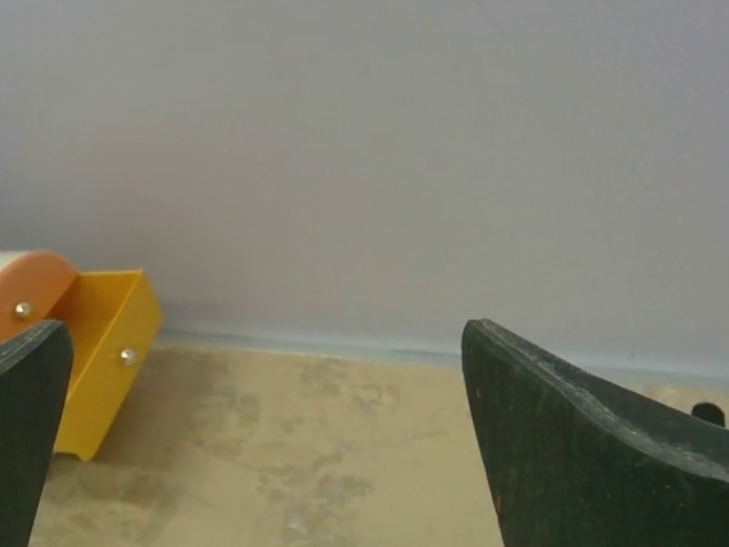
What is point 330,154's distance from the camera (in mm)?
725

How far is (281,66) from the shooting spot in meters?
0.671

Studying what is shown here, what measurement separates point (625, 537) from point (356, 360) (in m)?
0.786

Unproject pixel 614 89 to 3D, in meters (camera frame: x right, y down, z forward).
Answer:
(0.220, -0.164, 0.628)

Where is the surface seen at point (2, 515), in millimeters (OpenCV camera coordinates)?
(-61, 41, 105)

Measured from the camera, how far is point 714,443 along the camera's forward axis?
0.087 m

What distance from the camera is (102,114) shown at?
0.749 m

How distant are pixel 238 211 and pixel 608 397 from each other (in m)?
0.724

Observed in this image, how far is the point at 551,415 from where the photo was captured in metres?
0.108

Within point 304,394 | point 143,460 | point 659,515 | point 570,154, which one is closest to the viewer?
point 659,515

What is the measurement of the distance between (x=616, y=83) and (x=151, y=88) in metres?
0.468

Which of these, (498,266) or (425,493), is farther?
(498,266)

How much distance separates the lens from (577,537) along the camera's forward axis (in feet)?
0.329

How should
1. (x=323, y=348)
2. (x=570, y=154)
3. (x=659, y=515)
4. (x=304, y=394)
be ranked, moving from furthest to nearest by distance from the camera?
(x=323, y=348) > (x=304, y=394) > (x=570, y=154) > (x=659, y=515)

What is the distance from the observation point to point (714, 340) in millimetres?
779

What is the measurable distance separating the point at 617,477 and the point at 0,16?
808 millimetres

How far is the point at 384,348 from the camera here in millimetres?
877

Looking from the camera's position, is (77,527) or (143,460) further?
(143,460)

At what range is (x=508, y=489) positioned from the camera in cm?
12.7

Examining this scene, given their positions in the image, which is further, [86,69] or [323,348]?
[323,348]

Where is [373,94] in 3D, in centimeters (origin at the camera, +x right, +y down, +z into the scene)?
(0.7, -17.8, 67.1)

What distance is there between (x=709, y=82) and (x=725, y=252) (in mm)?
184

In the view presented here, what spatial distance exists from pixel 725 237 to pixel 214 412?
23.17 inches
